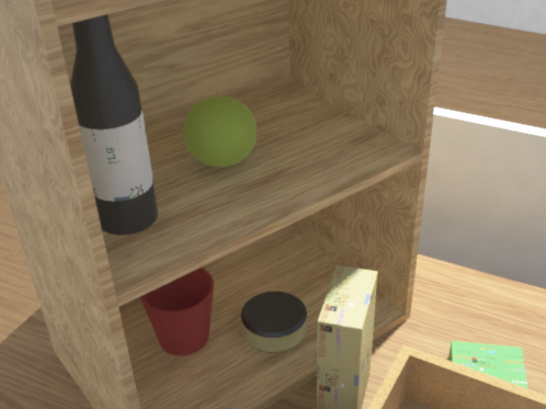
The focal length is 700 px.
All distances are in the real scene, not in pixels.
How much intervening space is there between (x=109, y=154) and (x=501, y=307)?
1.948ft

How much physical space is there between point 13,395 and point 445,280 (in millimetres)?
594

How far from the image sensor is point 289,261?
1036 millimetres

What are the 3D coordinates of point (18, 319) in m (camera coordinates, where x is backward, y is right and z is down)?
(-2.146, -0.766, 0.347)

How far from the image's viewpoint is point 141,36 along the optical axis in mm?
791

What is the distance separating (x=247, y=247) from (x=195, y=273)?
165mm

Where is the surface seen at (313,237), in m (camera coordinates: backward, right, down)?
(-1.058, 0.060, 0.050)

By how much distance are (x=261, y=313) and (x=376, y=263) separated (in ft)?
0.566

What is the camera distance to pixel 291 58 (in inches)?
36.76

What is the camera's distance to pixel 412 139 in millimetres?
798

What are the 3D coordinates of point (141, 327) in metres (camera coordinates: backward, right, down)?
(-0.935, -0.173, 0.162)

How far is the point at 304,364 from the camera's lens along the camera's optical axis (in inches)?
34.28

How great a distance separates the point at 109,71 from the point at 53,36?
127 millimetres

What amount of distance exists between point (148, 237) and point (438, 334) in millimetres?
437

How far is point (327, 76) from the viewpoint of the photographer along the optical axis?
2.900 ft

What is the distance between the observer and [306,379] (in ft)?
2.818

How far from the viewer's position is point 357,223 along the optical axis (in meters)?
0.947

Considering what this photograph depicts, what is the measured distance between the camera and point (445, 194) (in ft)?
3.607
